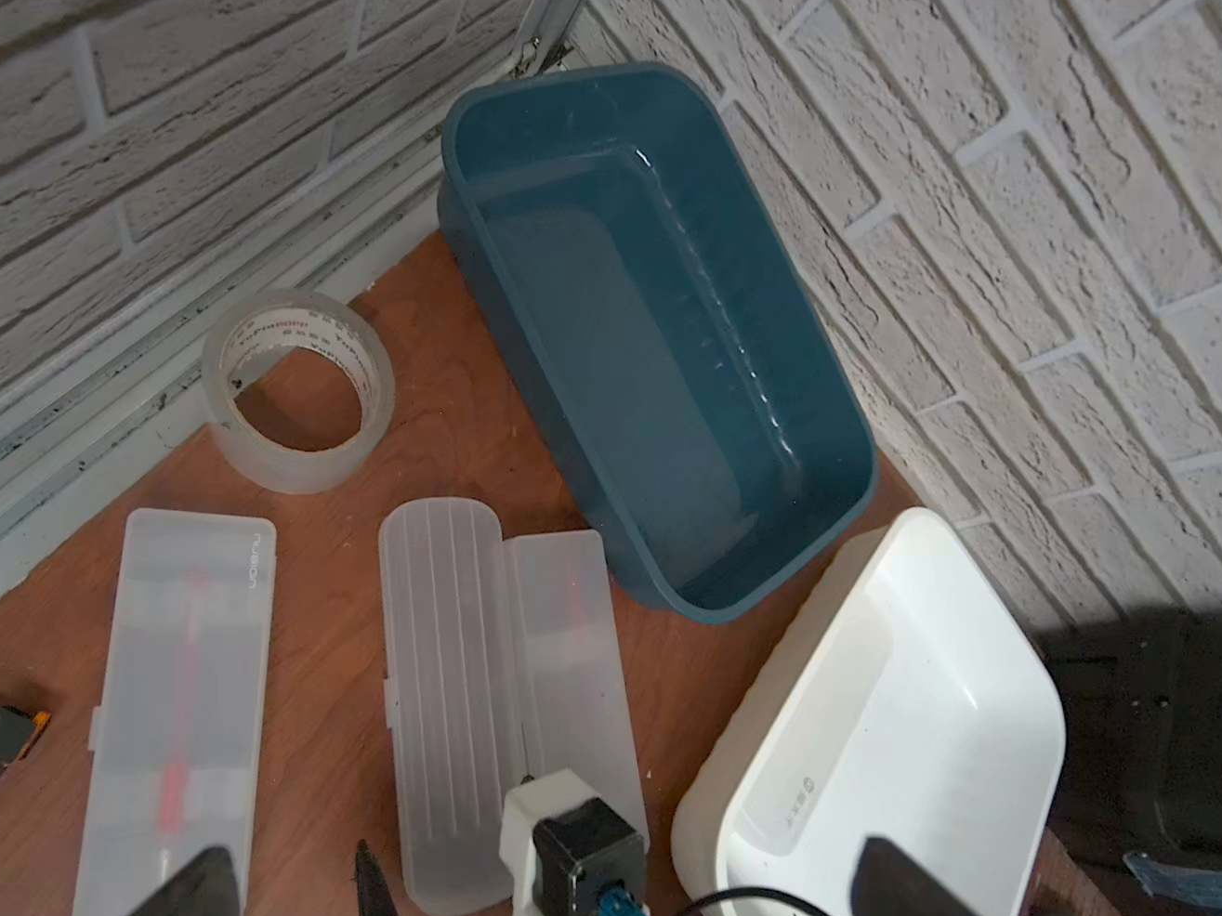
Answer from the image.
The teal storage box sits 50.0cm from the camera.
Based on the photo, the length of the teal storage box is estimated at 35.6cm.
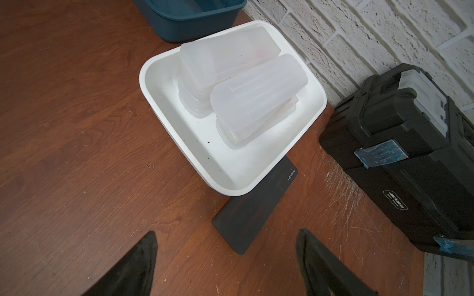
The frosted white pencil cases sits 28.5cm from the camera.
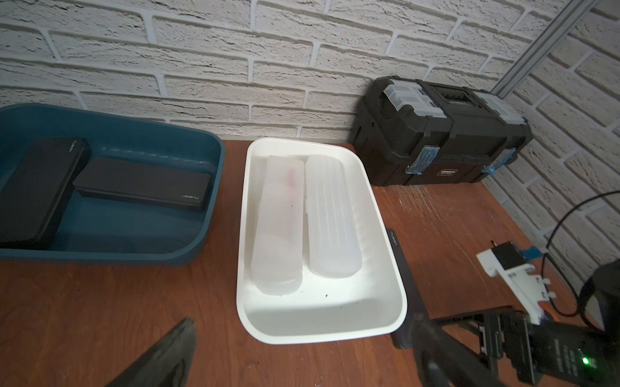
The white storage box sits 27.2cm from the camera.
